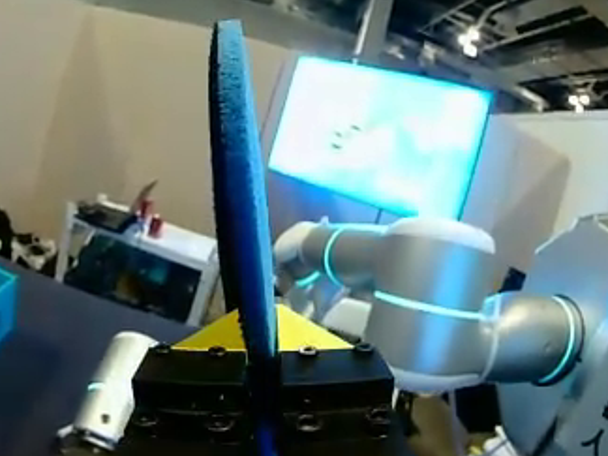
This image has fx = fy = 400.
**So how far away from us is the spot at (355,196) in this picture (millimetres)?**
The depth is 1919 millimetres.

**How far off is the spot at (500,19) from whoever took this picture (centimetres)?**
Close to 553.6 centimetres.

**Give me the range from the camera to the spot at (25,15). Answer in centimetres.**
180.2 centimetres or so.

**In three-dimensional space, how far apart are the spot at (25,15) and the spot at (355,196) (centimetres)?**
Estimated: 233.4 centimetres.

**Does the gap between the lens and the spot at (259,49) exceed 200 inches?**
no

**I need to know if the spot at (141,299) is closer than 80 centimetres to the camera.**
no

